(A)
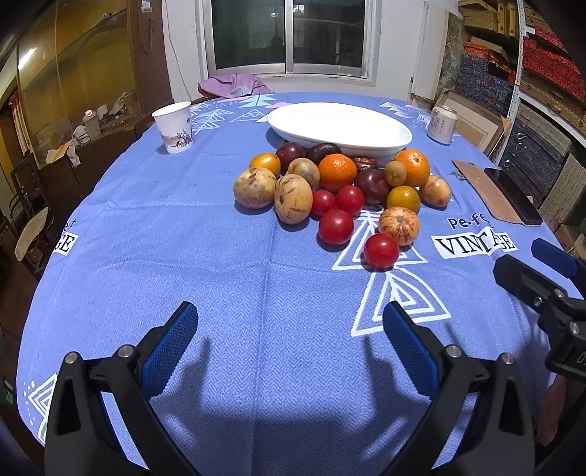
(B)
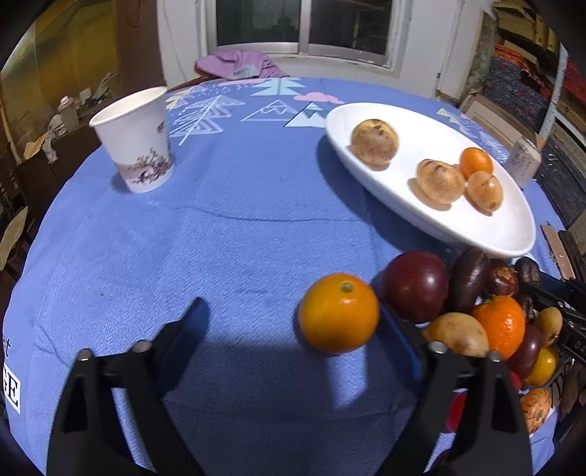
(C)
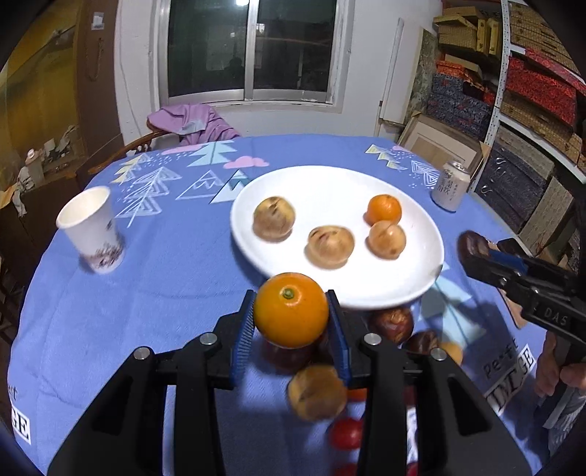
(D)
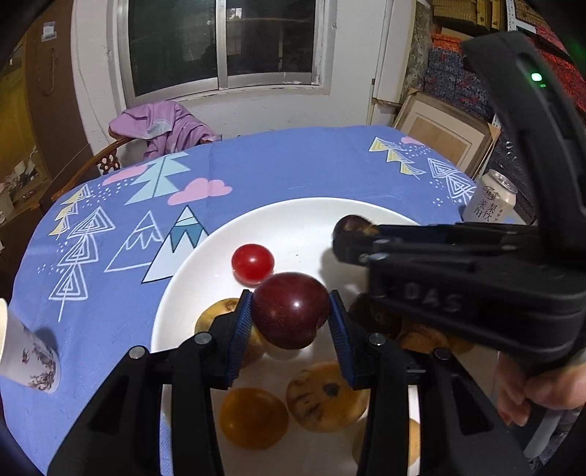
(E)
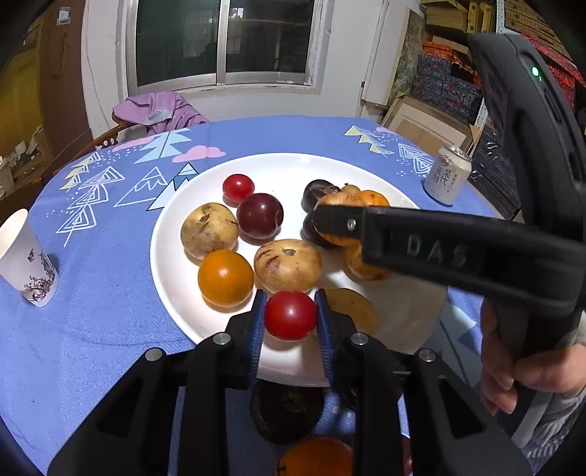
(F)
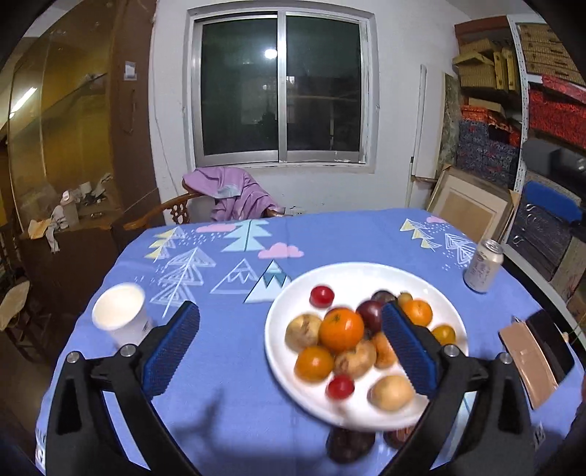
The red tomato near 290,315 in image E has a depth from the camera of 11 centimetres.
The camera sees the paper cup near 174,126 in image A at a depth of 31 centimetres.
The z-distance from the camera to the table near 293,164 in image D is 32 centimetres.
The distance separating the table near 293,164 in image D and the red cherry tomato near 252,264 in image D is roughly 21 centimetres.
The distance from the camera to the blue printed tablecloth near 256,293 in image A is 17 centimetres.
